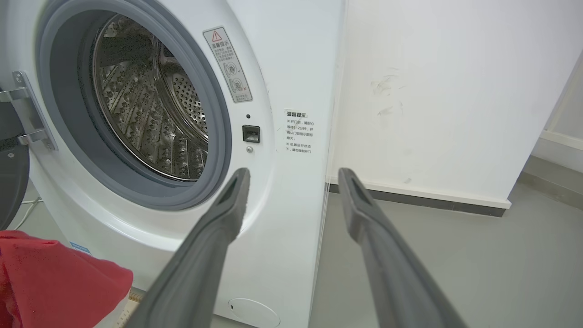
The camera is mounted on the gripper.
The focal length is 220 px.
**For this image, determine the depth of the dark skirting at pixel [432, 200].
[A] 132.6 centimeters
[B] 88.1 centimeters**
B

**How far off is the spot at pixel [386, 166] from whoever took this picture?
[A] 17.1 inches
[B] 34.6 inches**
B

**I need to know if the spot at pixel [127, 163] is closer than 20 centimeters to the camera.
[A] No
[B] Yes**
A

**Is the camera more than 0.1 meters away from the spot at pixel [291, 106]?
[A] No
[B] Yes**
B

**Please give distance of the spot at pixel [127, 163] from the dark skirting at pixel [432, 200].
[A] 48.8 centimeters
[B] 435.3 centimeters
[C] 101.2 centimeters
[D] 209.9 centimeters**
C

